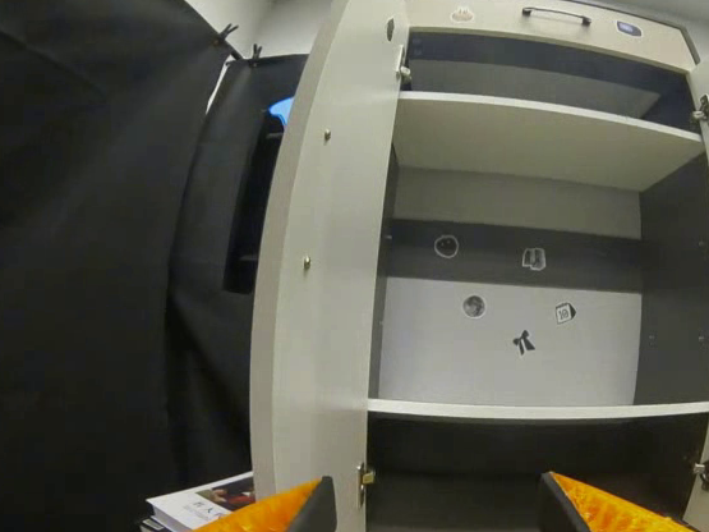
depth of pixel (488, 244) Roughly 71.8 centimeters
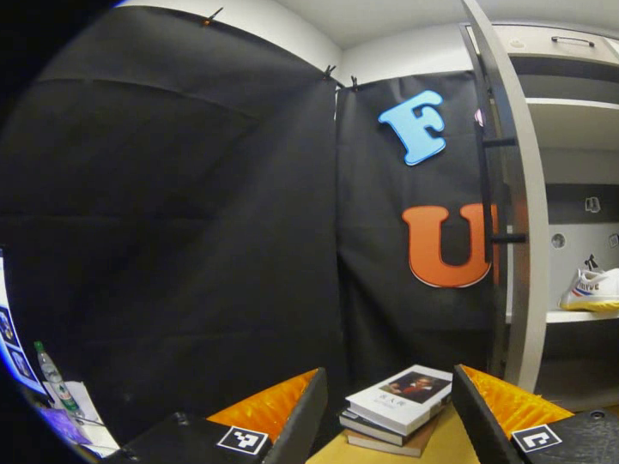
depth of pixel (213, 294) Roughly 62.4 centimeters
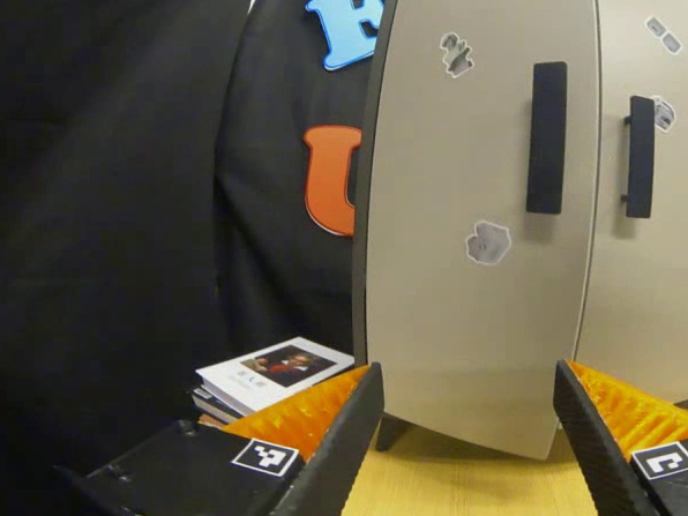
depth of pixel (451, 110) Roughly 32.4 centimeters
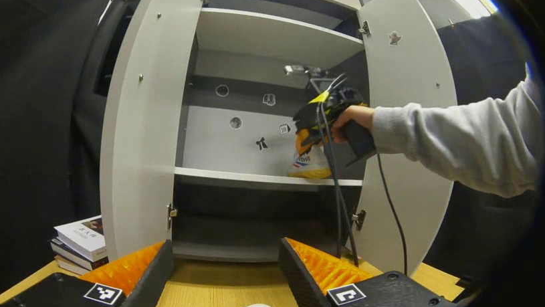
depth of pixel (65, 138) Roughly 52.5 centimeters
